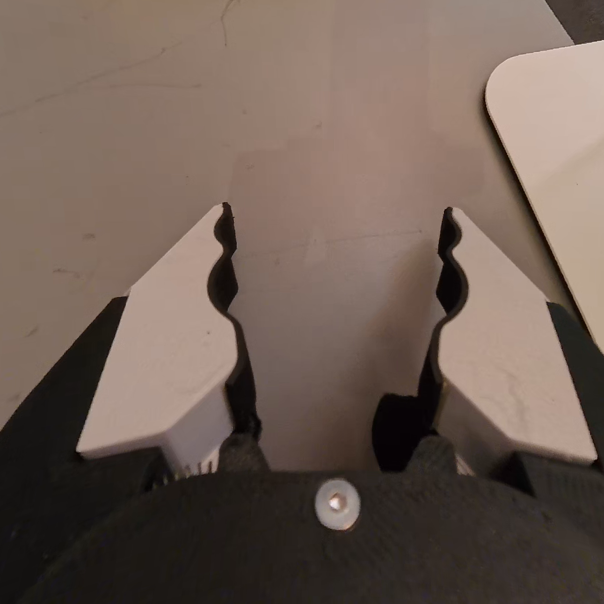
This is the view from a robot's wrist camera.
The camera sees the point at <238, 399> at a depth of 8 cm.
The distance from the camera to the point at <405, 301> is 15 cm.
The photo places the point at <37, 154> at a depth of 16 cm.
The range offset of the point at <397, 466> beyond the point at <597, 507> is 9 cm.
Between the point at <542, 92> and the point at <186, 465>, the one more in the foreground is the point at <186, 465>.
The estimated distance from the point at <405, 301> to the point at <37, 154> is 17 cm.
